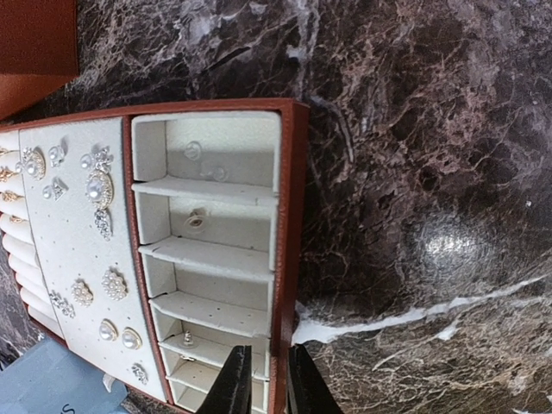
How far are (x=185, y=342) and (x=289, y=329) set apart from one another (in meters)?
0.05

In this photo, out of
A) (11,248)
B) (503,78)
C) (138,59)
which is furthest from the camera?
(11,248)

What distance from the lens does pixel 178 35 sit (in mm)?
102

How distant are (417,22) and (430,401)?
16.4 cm

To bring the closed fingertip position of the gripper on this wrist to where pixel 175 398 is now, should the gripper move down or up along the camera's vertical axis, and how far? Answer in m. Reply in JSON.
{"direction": "down", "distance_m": 0.046}

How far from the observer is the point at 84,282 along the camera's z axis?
124 millimetres

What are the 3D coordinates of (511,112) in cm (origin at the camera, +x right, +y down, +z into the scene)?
(8.2, -3.2, 7.2)

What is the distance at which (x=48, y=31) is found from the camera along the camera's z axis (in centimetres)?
10.0

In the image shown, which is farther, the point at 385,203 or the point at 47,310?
the point at 47,310

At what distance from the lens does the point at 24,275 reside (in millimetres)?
154

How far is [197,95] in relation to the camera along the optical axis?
0.11 metres

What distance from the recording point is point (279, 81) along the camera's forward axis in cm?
9.6

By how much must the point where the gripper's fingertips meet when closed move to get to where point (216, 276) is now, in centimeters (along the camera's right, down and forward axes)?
(-2.1, -2.5, 2.0)

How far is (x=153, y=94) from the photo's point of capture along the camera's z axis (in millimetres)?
112

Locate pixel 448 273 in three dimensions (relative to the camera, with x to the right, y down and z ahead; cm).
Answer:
(6.7, 2.5, 9.4)

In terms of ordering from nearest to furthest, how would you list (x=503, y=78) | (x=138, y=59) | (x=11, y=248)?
(x=503, y=78), (x=138, y=59), (x=11, y=248)

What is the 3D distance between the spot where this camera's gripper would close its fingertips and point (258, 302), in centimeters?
2.3

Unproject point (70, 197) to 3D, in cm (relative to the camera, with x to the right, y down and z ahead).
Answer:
(-8.7, -0.4, 11.1)

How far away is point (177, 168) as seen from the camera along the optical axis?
106mm

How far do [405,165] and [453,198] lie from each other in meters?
0.02

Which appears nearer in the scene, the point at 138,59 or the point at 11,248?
the point at 138,59

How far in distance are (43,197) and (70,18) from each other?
0.316 ft

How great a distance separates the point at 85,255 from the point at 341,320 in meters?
0.12

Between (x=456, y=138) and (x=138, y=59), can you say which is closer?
(x=456, y=138)

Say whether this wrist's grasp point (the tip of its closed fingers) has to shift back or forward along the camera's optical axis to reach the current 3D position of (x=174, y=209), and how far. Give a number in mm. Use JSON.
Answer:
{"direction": "forward", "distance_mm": 19}

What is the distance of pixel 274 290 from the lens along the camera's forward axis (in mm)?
91
